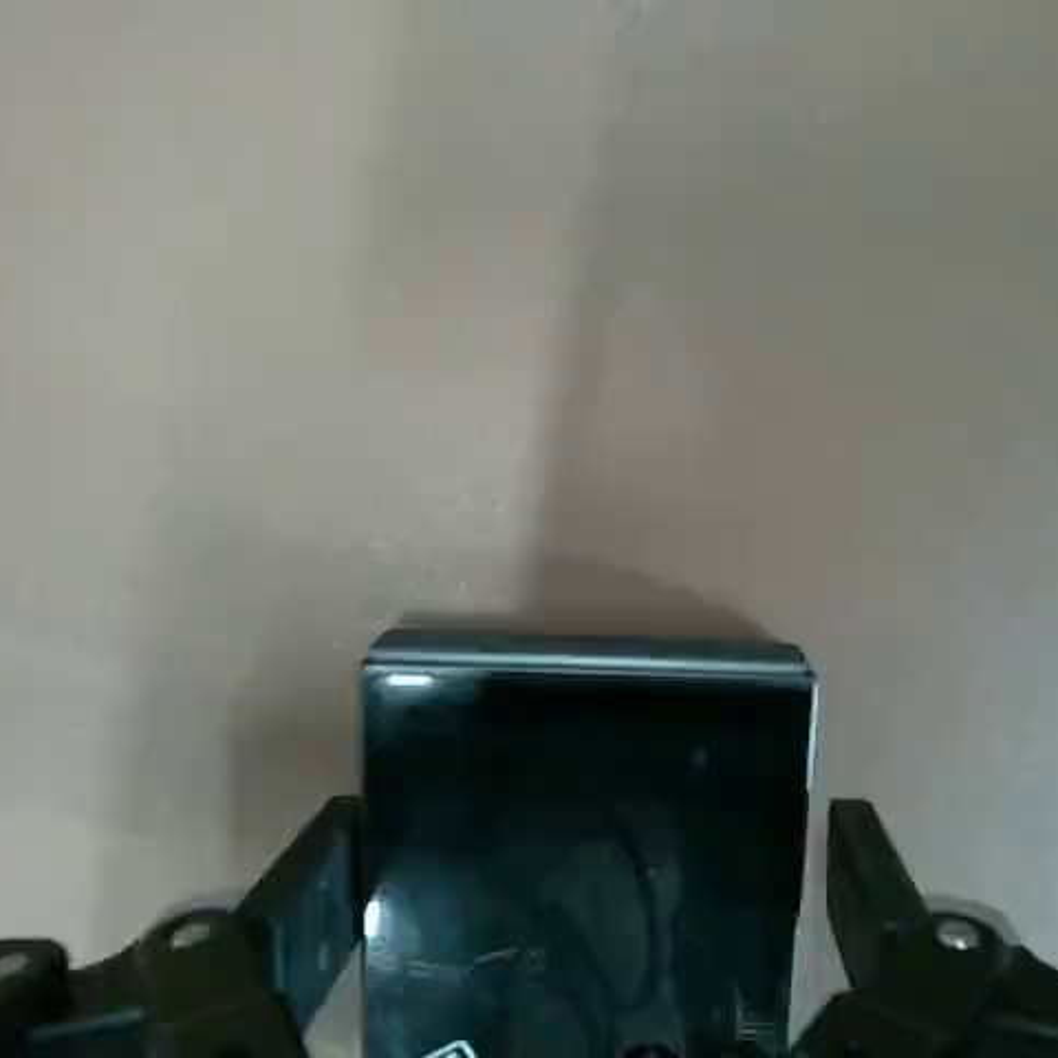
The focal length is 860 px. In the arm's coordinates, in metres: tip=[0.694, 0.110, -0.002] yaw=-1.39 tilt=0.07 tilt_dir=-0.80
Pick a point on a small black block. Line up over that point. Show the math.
Small black block: pixel (583, 851)
Going straight down, the gripper lands at: (608, 818)
Error right in the image ≈ -0.003 m
Error up in the image ≈ 0.004 m
Image right, in the arm's axes = (cos(yaw), sin(yaw)) = (cos(-1.39), sin(-1.39)) = (0.180, -0.984)
Image up, in the arm's axes = (-sin(yaw), cos(yaw)) = (0.984, 0.180)
Move = error right × image right + error up × image up = -0.003 × (0.180, -0.984) + 0.004 × (0.984, 0.180) = (0.003, 0.004) m
Target = tip + move = (0.694, 0.110) + (0.003, 0.004) = (0.697, 0.114) m
Length of the move = √(0.003² + 0.004²) = 0.005 m
Already lined up (within 0.02 m)? 0.005 < 0.02, so yes
